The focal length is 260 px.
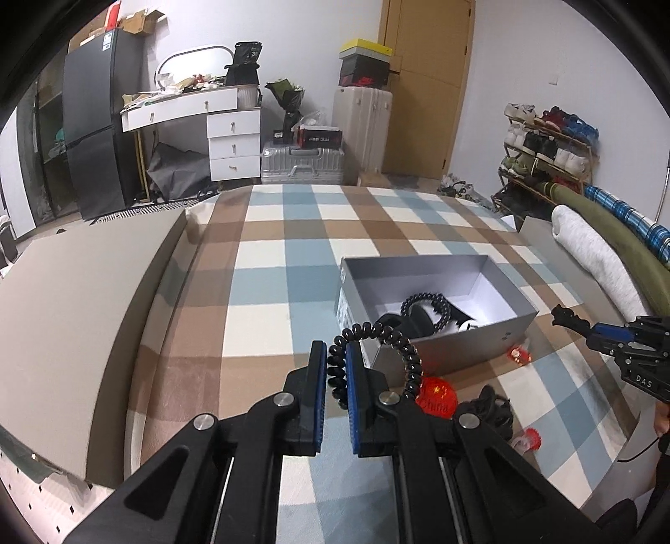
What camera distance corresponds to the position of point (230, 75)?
1.100 meters

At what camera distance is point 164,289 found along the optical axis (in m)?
0.238

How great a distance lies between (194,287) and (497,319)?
1.157 feet

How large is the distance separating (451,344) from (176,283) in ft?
0.949

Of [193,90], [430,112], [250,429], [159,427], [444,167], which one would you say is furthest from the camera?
[444,167]

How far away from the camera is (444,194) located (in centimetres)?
171.4

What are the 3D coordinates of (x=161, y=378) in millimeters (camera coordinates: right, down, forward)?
(-150, 79, 176)

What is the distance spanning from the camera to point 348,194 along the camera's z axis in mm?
526

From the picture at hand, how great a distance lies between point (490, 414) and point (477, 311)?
15.9 centimetres

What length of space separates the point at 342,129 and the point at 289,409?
1797 millimetres

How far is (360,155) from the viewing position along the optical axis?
1.549m

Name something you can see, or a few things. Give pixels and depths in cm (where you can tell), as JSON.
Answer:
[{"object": "beaded bracelet", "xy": [425, 307]}, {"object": "checked cloth", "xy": [268, 285], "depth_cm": 28.4}, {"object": "spiral hair tie", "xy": [377, 359]}, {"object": "grey box", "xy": [435, 347], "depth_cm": 17.5}, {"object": "red badge", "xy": [438, 396], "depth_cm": 19.1}]

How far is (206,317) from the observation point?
0.778 feet

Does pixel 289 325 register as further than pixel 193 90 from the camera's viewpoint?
No

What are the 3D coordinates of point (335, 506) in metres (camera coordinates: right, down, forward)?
(0.000, 0.146, 0.125)

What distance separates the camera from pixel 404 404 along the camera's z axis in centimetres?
7.4

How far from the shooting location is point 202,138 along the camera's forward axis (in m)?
1.601

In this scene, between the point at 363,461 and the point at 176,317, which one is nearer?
the point at 363,461
